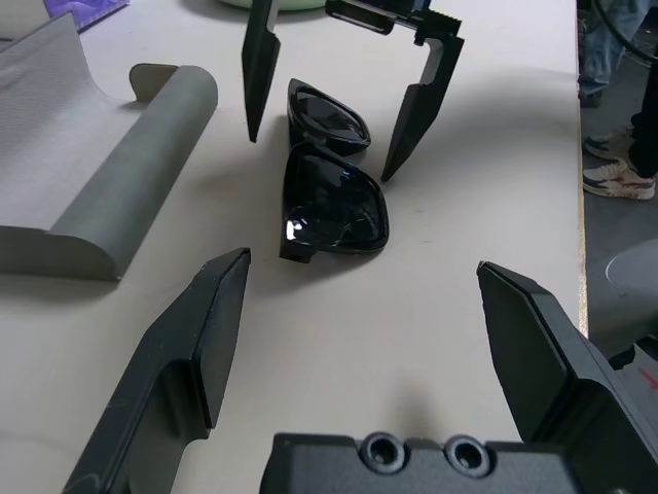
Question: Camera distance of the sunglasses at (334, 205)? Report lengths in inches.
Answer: Around 7.4in.

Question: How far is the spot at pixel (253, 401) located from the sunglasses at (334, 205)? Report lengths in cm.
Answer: It comes to 9.3cm.

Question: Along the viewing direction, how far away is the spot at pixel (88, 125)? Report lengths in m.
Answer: The spot at pixel (88, 125) sits about 0.251m away.

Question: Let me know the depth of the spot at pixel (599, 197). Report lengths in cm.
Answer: That's 138.2cm.

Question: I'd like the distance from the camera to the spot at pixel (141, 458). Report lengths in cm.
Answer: Its depth is about 6.7cm.

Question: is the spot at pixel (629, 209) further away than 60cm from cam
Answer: yes

